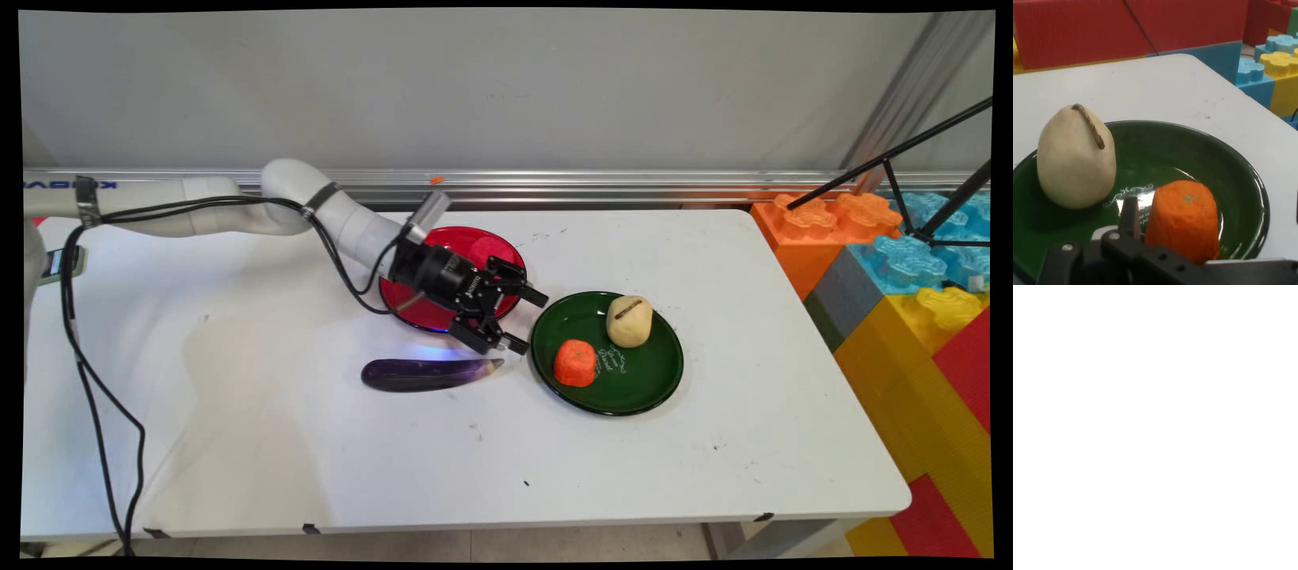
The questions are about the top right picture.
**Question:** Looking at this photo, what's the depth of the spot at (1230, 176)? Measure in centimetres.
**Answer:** 33.9 cm

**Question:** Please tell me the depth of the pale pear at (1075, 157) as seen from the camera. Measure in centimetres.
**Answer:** 28.2 cm

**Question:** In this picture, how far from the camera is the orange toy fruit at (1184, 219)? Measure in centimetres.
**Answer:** 24.9 cm

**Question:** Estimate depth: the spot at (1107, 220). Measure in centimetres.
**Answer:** 31.4 cm

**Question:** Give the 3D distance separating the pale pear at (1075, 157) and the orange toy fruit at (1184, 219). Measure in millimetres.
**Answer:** 99 mm

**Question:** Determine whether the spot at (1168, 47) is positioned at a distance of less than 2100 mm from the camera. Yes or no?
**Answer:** Yes

